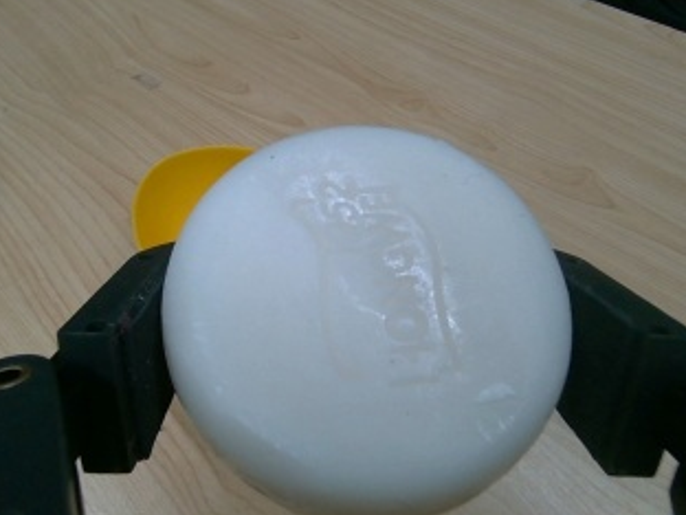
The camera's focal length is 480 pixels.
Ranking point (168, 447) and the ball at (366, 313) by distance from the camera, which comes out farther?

Point (168, 447) is the farther one.

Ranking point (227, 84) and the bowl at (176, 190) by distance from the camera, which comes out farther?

Point (227, 84) is the farther one.

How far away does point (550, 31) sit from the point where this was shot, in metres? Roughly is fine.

Somewhere near 0.34 metres.

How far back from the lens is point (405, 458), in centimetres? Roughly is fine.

It's about 7 centimetres away.

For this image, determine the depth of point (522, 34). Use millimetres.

It's roughly 338 millimetres from the lens.

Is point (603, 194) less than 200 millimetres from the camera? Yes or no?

no

